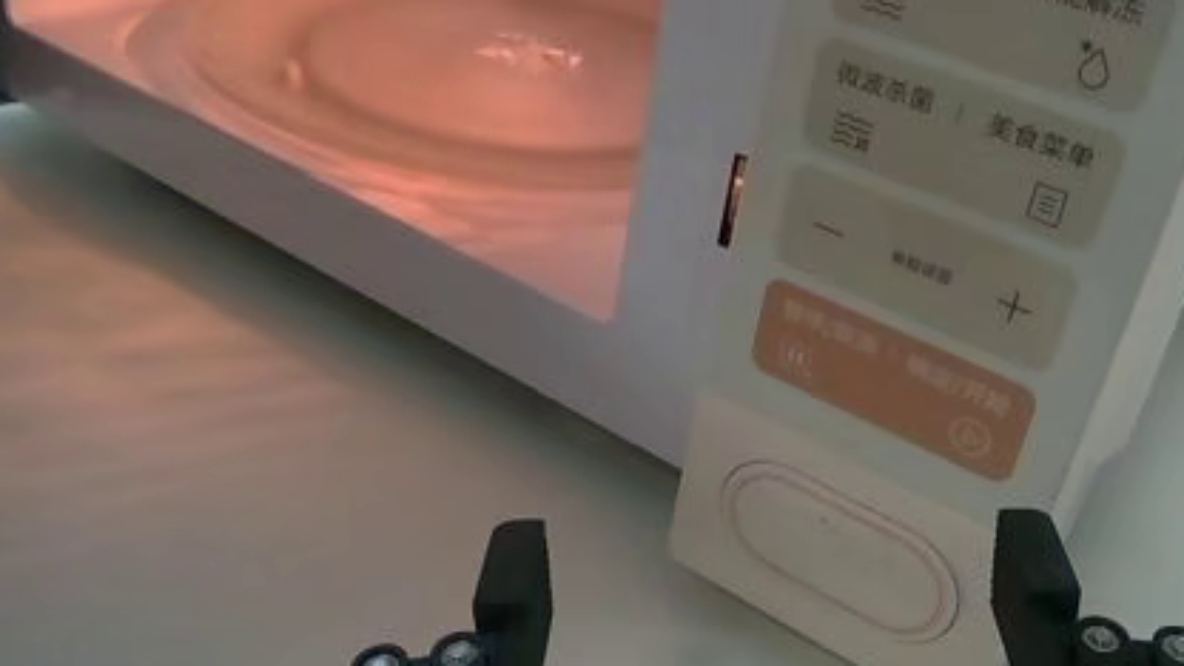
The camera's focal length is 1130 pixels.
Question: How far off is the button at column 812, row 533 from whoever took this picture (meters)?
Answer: Approx. 0.248 m

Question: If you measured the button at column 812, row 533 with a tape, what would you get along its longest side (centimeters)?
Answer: Approx. 5.7 cm

